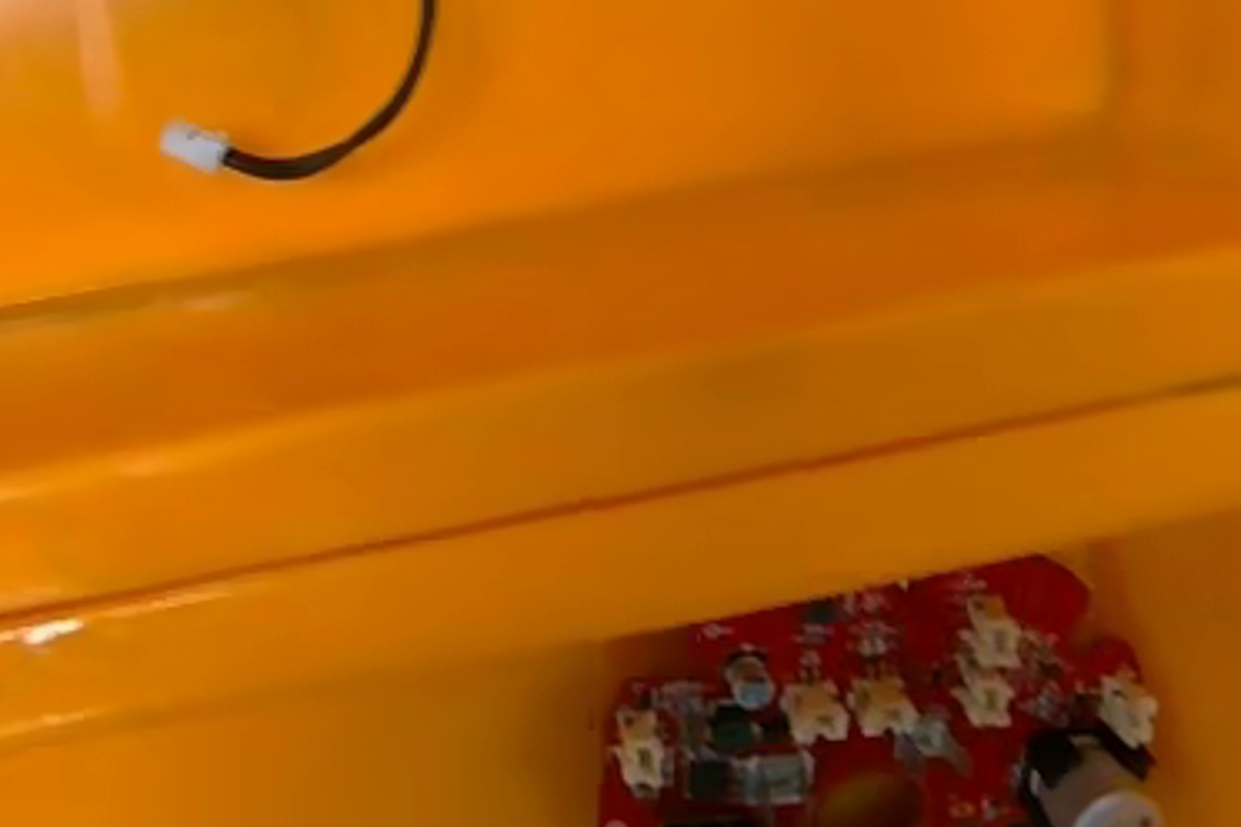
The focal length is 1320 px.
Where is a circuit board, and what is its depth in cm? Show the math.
Pixel: (939, 708)
Opposite edges: (601, 769), (1155, 711)
Span in the image = sqrt((1155 - 601)^2 + (769 - 711)^2) = 557 px
True span: about 8.9 cm
Distance = focal length * true span / span in the image = 1320 * 8.9 / 557 = 21.1 cm
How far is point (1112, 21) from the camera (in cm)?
20.4
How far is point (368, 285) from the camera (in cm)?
18.0
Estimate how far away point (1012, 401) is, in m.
0.143
